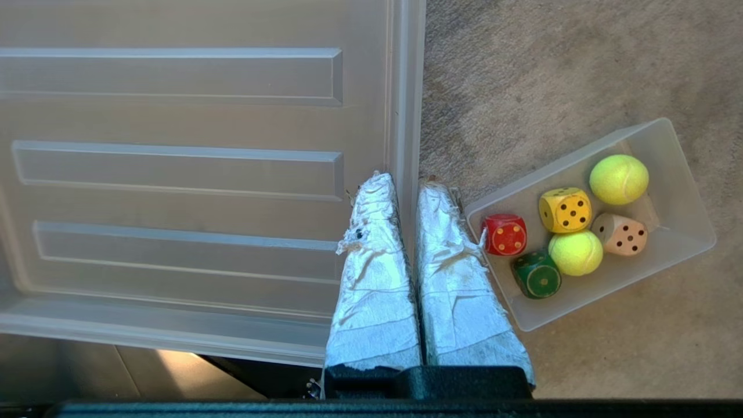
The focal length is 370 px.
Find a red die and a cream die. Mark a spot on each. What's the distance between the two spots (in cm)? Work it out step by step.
Red die: at (504, 235), depth: about 47.7 cm
Cream die: at (620, 234), depth: about 47.1 cm
Difference across the image: about 14.7 cm
Depth difference = 47.7 - 47.1 = 0.6 cm
Straight-line distance = sqrt(difference across the image^2 + depth difference^2) = sqrt(14.7^2 + 0.6^2) = 14.7 cm
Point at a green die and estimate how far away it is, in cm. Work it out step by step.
Pixel: (536, 275)
Edges: (526, 253), (548, 297)
Apparent span = sqrt((548 - 526)^2 + (297 - 253)^2) = 49 px
Physical span: about 6.1 cm
Depth = focal length * physical span / apparent span = 370 * 6.1 / 49 = 46.1 cm
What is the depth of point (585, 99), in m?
0.496
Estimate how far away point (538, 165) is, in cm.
51.1
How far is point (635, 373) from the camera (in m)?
0.558
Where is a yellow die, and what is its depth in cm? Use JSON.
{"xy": [565, 210], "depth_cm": 46.9}
